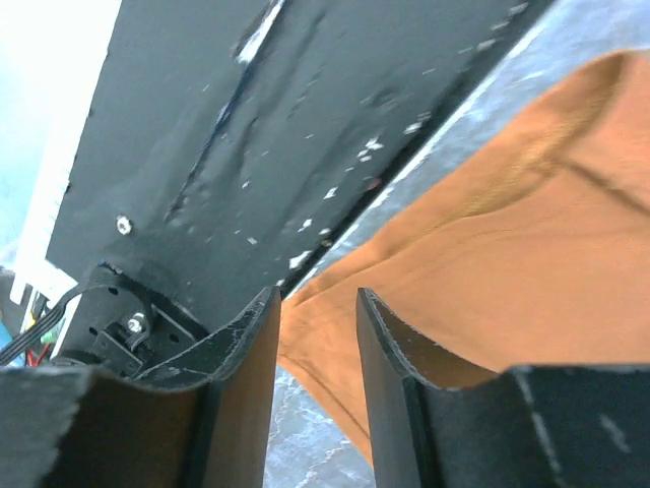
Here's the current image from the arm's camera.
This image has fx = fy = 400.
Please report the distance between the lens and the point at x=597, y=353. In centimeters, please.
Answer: 15.1 cm.
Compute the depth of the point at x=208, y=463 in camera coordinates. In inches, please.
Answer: Maybe 2.5 in.
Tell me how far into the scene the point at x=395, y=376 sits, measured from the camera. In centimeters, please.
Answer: The camera is 7.7 cm from the point at x=395, y=376.
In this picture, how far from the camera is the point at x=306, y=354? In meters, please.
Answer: Depth: 0.198 m.
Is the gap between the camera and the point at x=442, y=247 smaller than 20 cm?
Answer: yes
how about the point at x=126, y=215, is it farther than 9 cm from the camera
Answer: yes
